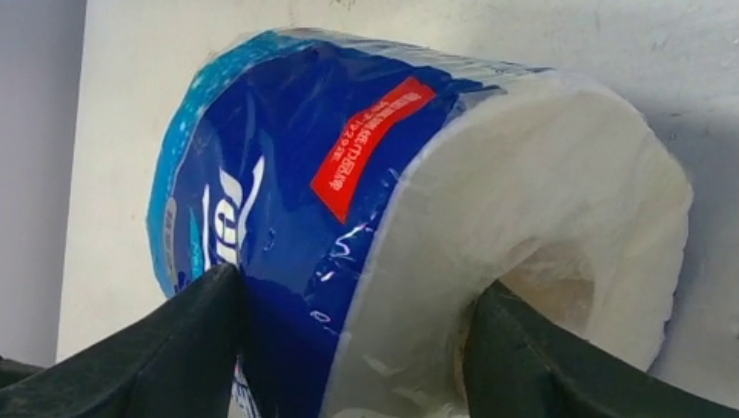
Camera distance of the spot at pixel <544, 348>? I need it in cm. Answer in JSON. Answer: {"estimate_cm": 9.6}
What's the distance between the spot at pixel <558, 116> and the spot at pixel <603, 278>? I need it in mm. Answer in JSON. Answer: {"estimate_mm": 43}
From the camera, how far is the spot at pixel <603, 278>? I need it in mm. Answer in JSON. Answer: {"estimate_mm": 145}
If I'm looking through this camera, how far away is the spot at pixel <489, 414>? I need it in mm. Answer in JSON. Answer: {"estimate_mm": 118}
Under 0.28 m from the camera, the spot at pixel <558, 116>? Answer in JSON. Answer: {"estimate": true}
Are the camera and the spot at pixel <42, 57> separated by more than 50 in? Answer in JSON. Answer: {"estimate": false}
